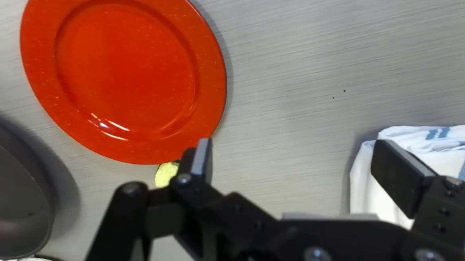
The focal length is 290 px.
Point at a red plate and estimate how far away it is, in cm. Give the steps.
Position in the image: (124, 64)
Opposite edges: (25, 68), (224, 68)
Span in the image = 224 − 25 = 199 px
Actual span ≈ 25.3 cm
Depth = focal length × actual span ÷ span in the image = 290 × 25.3 ÷ 199 = 36.9 cm
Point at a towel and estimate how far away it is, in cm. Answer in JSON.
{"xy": [451, 148], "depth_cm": 32.6}
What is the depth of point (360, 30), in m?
0.315
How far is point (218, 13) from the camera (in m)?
0.325
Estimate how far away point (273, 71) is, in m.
0.350
